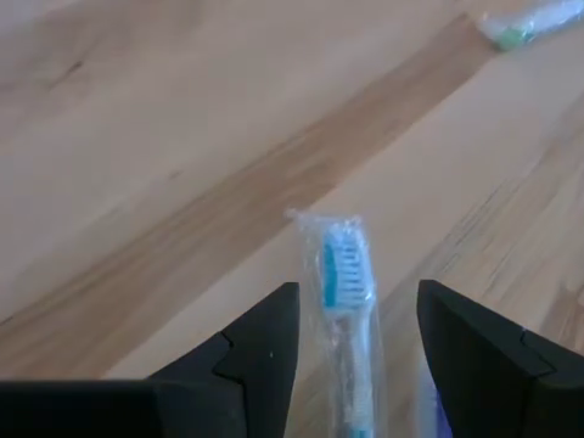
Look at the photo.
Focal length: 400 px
Compute the lateral displacement of the wrapped toothbrush @ (343, 274) from the center of the fingertips. Report lengths in cm.

Left by 0.5 cm

how far ahead of the gripper tips is the wrapped toothbrush @ (343, 274) along its axis
Report lengths in cm.

2.4 cm

